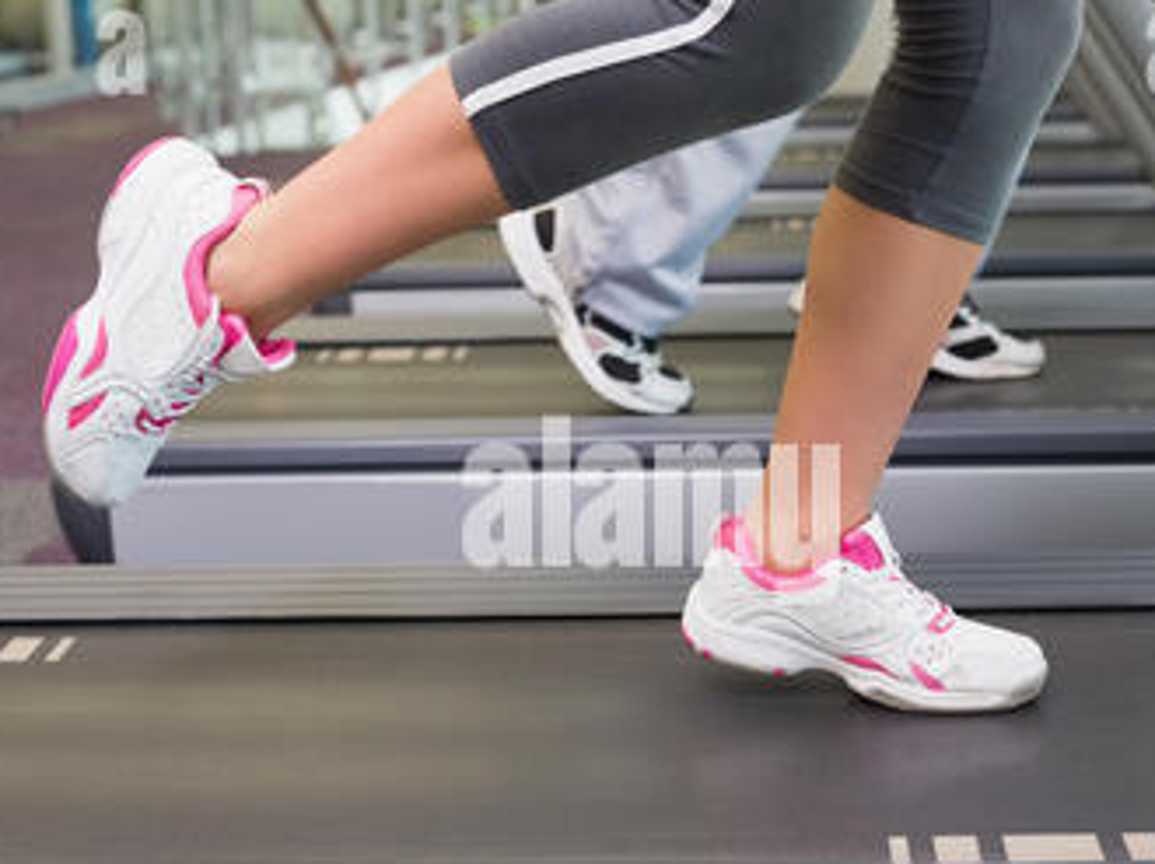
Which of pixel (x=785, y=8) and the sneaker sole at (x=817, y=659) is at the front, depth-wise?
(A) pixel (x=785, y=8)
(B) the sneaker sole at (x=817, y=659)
A
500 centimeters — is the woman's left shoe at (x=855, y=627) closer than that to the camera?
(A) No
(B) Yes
B
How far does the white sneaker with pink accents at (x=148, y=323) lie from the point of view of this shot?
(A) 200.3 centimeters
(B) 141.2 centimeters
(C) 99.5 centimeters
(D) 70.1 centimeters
A
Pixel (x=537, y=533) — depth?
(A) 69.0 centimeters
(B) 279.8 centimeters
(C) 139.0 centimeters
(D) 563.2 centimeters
B
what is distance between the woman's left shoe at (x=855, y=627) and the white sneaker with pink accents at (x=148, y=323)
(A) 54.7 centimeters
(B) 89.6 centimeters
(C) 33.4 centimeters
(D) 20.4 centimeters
A
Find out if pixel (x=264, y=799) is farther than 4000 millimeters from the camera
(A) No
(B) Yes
A
